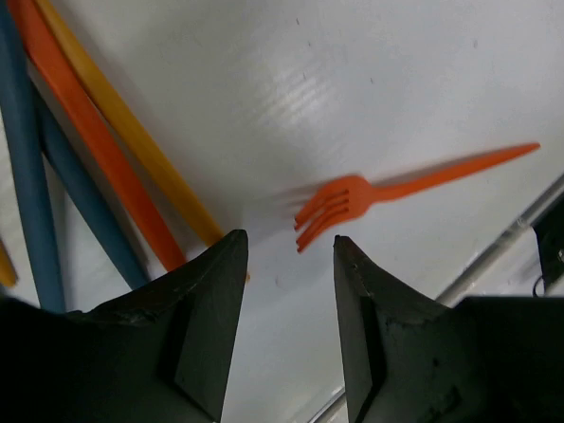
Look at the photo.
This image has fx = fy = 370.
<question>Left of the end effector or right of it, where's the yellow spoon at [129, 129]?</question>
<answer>From what I can see, left.</answer>
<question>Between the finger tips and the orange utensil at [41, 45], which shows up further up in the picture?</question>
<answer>The orange utensil at [41, 45] is further up in the picture.</answer>
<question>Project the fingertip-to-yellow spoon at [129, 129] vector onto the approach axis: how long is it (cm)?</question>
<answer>0.8 centimetres.</answer>
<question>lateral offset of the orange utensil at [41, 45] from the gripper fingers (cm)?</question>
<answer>Estimate: 6.1 centimetres left.</answer>
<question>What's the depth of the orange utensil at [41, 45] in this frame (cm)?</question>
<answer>It's about 9.4 centimetres away.</answer>
